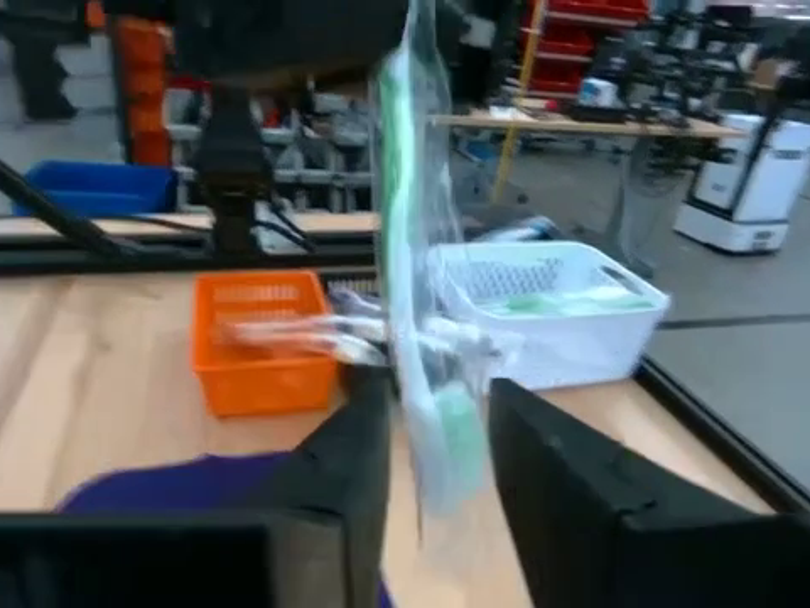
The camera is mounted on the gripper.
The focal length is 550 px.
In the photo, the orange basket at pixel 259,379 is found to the left of the gripper.
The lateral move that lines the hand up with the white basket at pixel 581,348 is 16.1 centimetres right.
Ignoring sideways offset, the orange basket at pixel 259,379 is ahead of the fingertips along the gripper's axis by 26.5 centimetres.
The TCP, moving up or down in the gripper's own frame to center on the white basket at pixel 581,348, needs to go 14.5 centimetres down.
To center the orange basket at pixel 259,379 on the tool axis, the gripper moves 10.4 centimetres left and 13.7 centimetres down.
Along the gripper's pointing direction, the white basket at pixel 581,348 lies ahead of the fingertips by 33.6 centimetres.
